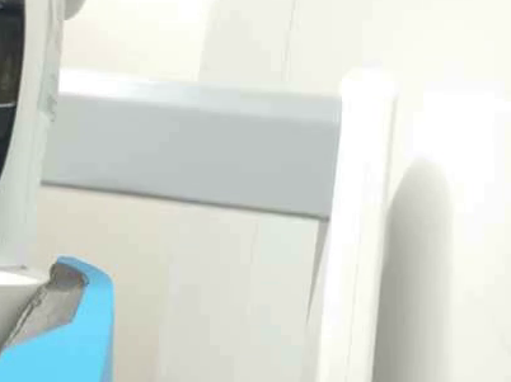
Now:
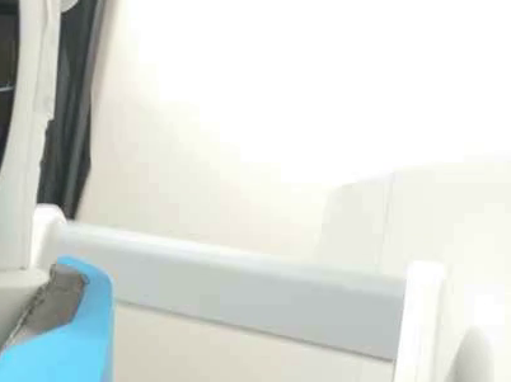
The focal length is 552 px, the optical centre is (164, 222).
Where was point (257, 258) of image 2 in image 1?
[126, 78]
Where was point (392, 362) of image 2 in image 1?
[323, 214]
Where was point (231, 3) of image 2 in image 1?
out of view
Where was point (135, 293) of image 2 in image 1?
out of view
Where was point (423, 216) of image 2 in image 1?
[344, 17]
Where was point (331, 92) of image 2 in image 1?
out of view
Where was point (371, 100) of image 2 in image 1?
out of view
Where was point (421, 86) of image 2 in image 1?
out of view
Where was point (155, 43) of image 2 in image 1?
out of view
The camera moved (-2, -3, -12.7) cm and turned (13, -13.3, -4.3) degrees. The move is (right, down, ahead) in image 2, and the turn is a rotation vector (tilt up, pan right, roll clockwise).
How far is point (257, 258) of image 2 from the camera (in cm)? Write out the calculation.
Same point in image 1: (126, 78)
Lens distortion: small
With the camera's turn undone = (126, 78) rotated by (-13, 13.3, 4.3) degrees = (261, 208)
Disparity in y = 208 − 258 = -50 px
Pixels from centre = 208 − 222 = -14 px
Depth = (focal length × move down − pixels from centre × move ahead) ÷ disparity = (552 × (-3) − (-14) × (-12.7)) ÷ (-50) = (-1656 − 177.8) ÷ (-50) = -1833.8 ÷ (-50) = 36.7 cm
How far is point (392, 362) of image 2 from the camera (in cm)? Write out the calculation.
Same point in image 1: (323, 214)
Lens distortion: small
With the camera's turn undone = (323, 214) rotated by (-13, 13.3, 4.3) degrees = (477, 366)
Disparity in x = 477 − 392 = 85 px
Pixels from centre = 477 − 164 = 313 px
Depth = (focal length × move right − pixels from centre × move ahead) ÷ disparity = (552 × (-2) − 313 × (-12.7)) ÷ 85 = (-1104 − (-3975.1)) ÷ 85 = 2871.1 ÷ 85 = 33.8 cm
